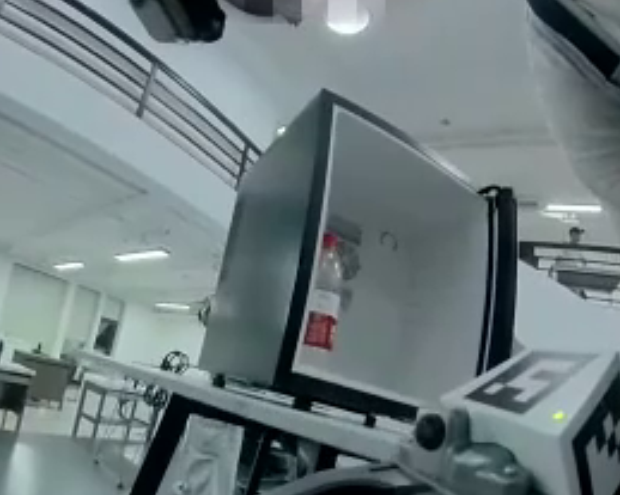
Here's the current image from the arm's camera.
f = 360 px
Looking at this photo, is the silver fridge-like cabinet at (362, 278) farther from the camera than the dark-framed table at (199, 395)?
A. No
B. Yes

B

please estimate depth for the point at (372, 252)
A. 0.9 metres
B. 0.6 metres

A

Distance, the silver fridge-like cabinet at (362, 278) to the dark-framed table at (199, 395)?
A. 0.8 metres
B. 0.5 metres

B

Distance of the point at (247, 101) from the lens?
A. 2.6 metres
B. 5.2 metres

B

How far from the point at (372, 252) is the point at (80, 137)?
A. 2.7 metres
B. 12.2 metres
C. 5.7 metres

A

